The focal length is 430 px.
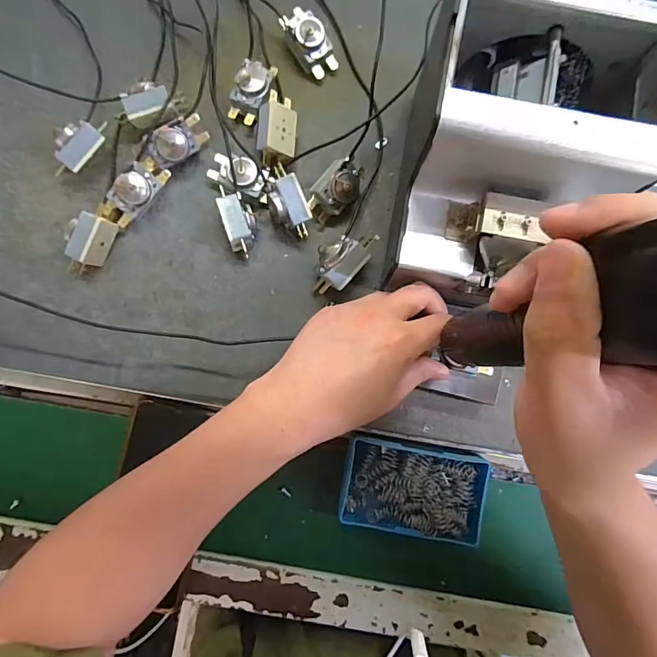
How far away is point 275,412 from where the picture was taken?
253 mm

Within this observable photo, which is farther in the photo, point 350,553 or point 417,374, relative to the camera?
point 350,553

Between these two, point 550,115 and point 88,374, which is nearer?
point 550,115

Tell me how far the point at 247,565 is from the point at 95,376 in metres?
0.204

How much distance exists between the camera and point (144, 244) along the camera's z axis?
361mm

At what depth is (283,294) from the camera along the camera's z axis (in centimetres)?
35.6

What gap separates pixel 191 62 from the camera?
1.263ft

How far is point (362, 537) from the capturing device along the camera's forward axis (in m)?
0.358

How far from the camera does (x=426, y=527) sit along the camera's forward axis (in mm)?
343

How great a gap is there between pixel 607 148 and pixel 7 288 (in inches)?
17.28

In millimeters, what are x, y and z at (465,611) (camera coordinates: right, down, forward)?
(115, 238, 357)

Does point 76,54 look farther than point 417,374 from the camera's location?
Yes

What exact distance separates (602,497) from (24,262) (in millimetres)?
430

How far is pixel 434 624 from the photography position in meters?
0.355

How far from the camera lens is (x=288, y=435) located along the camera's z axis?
0.253m

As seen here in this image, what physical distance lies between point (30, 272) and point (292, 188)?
0.233 meters

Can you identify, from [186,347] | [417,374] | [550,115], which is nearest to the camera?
[550,115]

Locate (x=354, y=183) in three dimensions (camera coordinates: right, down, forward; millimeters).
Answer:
(21, -117, 342)

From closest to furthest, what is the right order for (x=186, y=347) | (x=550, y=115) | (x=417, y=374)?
(x=550, y=115) < (x=417, y=374) < (x=186, y=347)

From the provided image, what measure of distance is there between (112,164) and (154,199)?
0.048 metres

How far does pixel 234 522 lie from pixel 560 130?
14.62 inches

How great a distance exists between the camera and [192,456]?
10.21 inches

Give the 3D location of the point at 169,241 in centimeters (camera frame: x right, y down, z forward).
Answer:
(-13.6, -7.4, 36.2)
